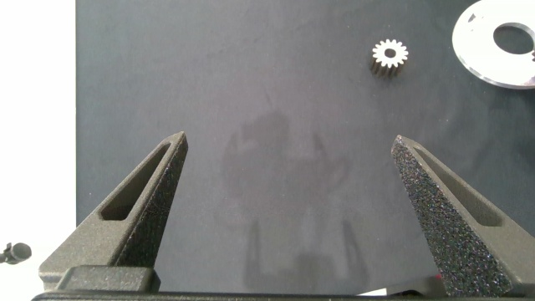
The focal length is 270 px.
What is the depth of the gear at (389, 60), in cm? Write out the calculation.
Actual size ~ 4.3 cm
Opposite edges: (388, 75), (391, 41)
Apparent size = sqrt((391 - 388)**2 + (75 - 41)**2) = 34 px
Distance = focal length * actual size / apparent size = 270 * 4.3 / 34 = 34.1 cm
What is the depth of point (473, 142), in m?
0.318
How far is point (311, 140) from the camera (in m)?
0.342
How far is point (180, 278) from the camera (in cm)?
31.1
